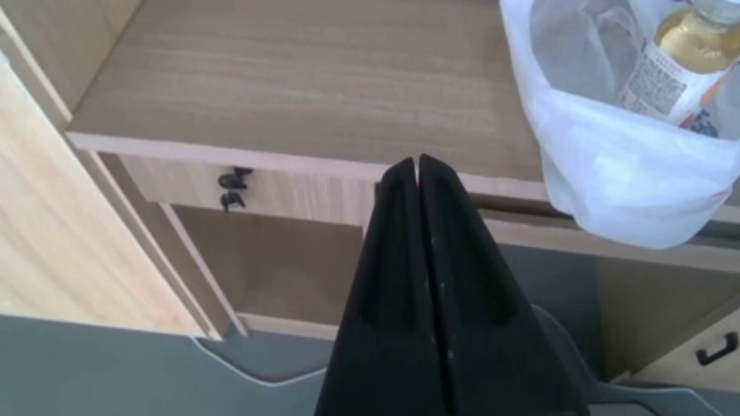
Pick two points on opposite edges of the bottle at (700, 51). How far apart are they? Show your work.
Physical size ≈ 6.5 cm
Edge pixels: (660, 24), (728, 70)
Size in pixels = sqrt((728 - 660)^2 + (70 - 24)^2) = 82 px
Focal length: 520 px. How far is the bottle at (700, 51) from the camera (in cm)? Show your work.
Distance from the camera = focal length * physical size / size in pixels = 520 * 6.5 / 82 = 41.2 cm
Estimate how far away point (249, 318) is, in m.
1.096
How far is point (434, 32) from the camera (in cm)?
63.3
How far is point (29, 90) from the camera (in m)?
0.509
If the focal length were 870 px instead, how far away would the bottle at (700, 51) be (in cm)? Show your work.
Distance from the camera = focal length * physical size / size in pixels = 870 * 6.5 / 82 = 69.0 cm
